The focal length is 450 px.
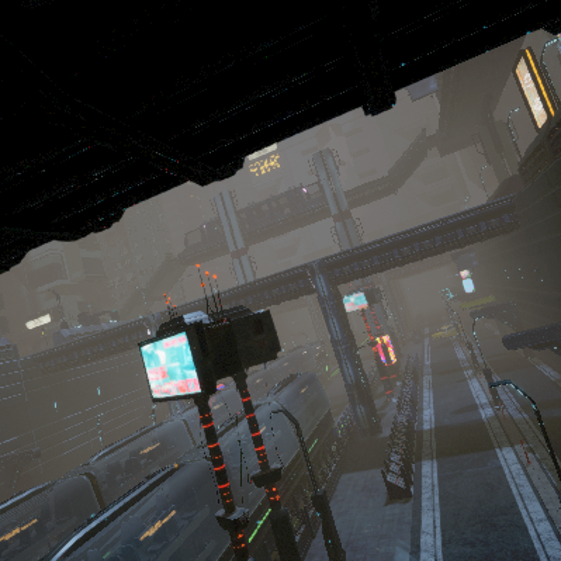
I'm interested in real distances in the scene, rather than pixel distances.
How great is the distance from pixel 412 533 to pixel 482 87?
36494mm

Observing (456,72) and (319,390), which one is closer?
(319,390)

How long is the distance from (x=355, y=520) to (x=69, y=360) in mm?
28228

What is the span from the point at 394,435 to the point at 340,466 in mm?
3555

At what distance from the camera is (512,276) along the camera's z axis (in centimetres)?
3782

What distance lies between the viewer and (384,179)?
53837 millimetres

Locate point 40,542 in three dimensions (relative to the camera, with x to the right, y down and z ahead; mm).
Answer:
(-8976, 9689, 16656)

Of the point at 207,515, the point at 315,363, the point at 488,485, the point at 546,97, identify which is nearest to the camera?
the point at 207,515

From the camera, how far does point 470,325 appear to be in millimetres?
71342

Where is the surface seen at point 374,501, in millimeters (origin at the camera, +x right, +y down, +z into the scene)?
(4147, 9877, 20992)

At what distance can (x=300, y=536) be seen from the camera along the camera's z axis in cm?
1804

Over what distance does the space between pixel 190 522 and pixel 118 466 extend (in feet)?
32.6

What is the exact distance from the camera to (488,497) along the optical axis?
18.7m

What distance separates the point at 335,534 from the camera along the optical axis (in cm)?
1679

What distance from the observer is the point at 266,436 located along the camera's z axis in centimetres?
2320

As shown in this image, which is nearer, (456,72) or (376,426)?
(376,426)

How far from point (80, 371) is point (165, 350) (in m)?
37.9

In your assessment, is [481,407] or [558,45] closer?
[481,407]

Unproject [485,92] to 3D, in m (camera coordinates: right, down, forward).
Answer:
(18.25, -16.94, 40.76)

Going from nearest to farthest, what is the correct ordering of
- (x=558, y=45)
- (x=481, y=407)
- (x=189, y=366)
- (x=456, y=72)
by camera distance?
(x=189, y=366) < (x=481, y=407) < (x=456, y=72) < (x=558, y=45)

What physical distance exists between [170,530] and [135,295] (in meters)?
52.8

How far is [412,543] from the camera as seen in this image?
16878mm

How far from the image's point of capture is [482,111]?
142 feet
